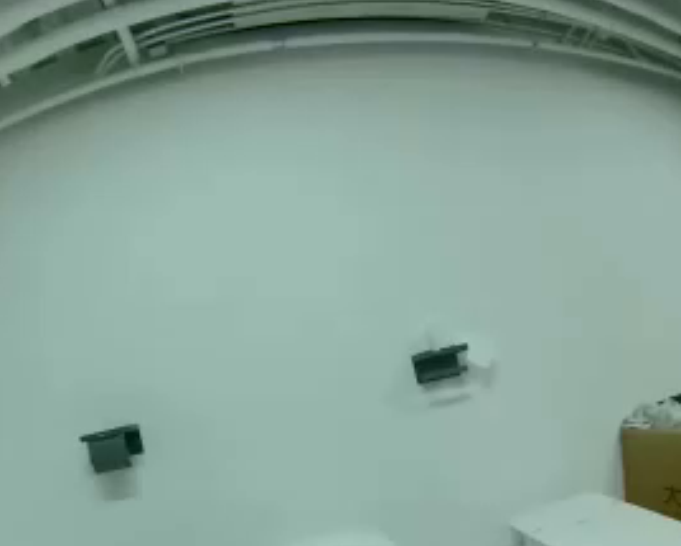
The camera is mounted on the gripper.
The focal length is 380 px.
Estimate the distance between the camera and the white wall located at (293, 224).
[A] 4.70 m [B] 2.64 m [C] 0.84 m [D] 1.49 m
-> D
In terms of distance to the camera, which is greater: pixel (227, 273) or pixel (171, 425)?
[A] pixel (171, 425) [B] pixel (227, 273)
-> B
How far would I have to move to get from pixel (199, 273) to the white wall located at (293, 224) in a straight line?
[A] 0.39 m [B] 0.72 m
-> A
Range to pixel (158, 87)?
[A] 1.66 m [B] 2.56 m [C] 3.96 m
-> A
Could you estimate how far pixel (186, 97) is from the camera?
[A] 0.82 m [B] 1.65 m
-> B
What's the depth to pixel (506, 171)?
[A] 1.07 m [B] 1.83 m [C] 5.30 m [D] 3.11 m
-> B
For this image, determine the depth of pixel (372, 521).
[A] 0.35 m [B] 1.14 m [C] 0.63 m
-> B
